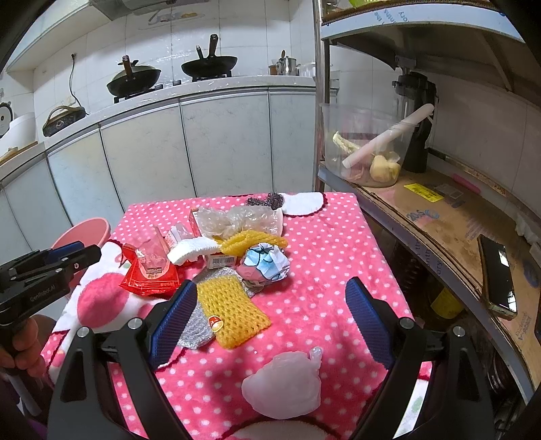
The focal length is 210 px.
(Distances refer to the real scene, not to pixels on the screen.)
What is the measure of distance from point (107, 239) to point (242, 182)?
747mm

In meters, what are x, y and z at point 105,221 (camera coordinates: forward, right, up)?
(0.379, -0.393, 0.002)

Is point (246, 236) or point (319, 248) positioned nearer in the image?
point (246, 236)

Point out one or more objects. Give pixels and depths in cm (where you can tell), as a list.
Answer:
- silver bubble sheet (196, 332): 18.8 cm
- whitish crumpled bag (284, 386): 12.0 cm
- clear plastic bag (240, 217)
- clear container (369, 149)
- phone (497, 274)
- metal shelf rack (440, 210): 31.3 cm

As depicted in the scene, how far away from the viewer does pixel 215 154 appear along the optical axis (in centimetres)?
89.0

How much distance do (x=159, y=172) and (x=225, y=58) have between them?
2.182ft

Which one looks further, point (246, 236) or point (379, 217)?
point (379, 217)

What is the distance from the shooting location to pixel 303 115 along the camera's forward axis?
91.9 centimetres

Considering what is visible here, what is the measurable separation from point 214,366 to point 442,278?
347 millimetres

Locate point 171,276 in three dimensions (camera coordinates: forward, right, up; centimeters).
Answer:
(23.7, -12.6, -6.8)

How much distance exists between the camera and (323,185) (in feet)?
1.946

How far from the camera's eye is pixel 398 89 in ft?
1.415

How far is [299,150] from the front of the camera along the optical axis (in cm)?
102.0

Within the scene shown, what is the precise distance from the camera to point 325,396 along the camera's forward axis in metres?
0.137

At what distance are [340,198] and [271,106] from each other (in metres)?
0.666

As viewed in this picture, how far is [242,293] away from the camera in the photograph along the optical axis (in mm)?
227

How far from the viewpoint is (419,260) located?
0.963 feet

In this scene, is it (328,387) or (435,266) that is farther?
(435,266)
